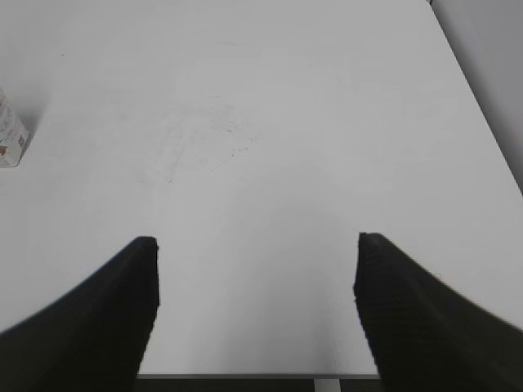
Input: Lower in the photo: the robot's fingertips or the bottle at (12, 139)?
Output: the robot's fingertips
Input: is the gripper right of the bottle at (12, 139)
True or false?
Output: true
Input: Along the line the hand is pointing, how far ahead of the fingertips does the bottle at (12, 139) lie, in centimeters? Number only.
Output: 31.6
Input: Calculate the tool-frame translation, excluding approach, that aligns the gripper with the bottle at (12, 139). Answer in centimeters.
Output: 25.6 to the left, 6.4 down
